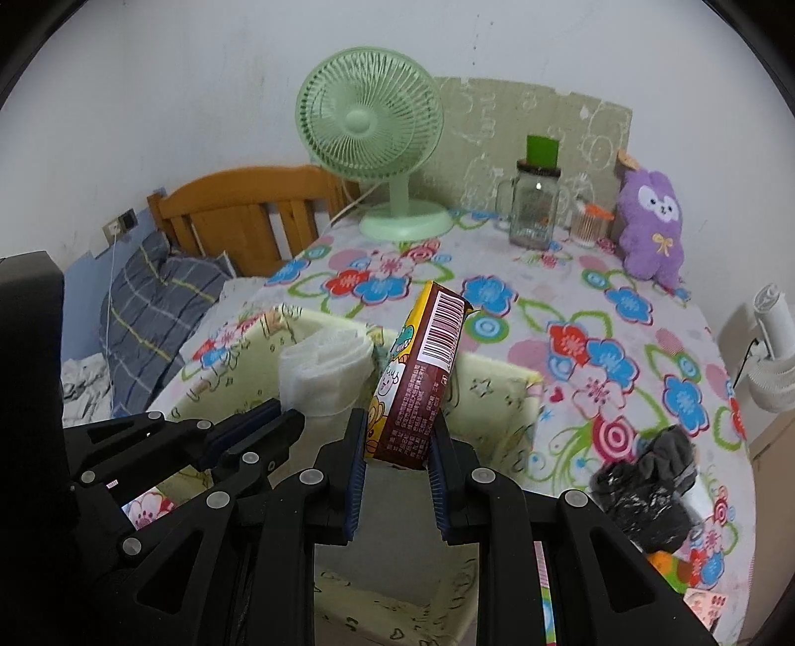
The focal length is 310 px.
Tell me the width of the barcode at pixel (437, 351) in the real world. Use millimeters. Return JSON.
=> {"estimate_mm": 13}
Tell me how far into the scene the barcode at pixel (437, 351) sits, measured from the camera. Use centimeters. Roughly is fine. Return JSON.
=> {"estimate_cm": 11}
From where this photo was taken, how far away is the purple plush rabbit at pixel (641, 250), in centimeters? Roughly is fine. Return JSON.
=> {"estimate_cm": 36}
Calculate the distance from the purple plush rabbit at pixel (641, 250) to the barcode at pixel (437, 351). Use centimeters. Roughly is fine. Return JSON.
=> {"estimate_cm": 48}
